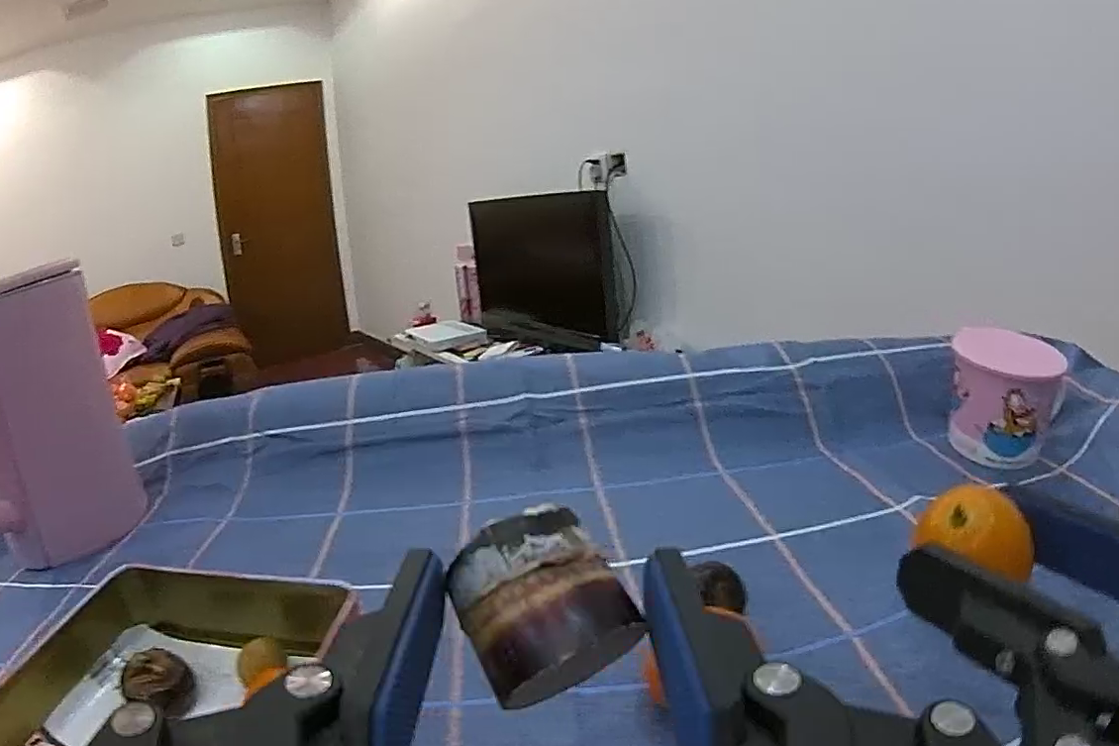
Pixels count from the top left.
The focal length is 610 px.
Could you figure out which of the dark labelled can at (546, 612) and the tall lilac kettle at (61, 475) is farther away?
The tall lilac kettle.
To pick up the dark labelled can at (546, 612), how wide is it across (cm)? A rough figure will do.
3 centimetres.
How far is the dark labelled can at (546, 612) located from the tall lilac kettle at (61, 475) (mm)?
424 millimetres.
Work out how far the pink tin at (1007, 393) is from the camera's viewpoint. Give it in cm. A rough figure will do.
34 centimetres.
